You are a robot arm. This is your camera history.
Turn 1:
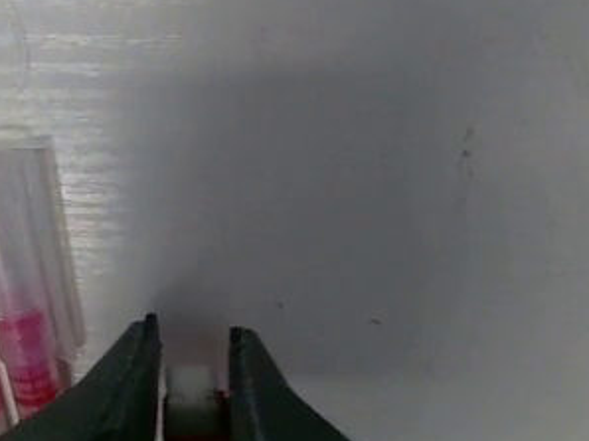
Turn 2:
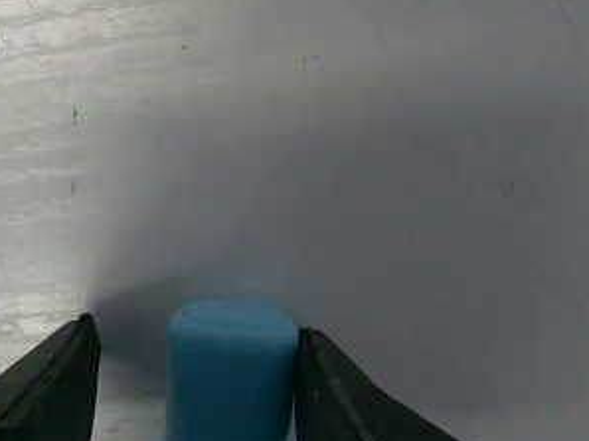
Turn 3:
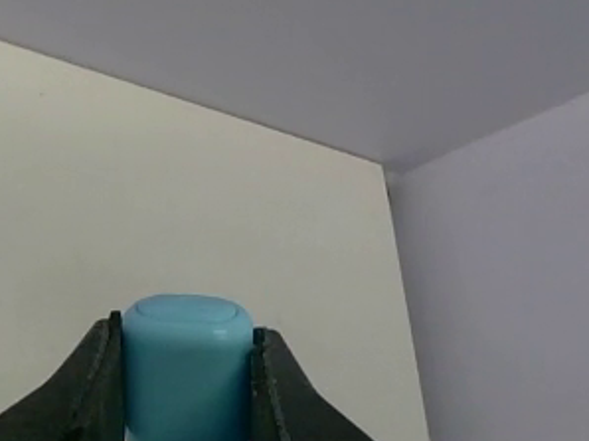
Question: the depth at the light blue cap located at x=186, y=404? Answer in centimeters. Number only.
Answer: 13.4

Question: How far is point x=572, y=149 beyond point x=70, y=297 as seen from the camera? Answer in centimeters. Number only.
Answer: 27.5

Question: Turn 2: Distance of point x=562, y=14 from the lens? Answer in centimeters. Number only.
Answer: 13.5

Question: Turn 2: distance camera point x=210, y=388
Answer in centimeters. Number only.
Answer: 13.2

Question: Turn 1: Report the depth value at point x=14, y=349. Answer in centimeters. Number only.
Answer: 14.6

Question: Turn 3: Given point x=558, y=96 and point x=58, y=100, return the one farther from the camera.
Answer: point x=558, y=96

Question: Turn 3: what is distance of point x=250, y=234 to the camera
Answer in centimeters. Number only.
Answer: 72.8

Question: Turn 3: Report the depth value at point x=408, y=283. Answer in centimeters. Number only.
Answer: 94.2

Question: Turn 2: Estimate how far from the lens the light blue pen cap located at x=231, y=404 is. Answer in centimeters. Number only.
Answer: 13.3

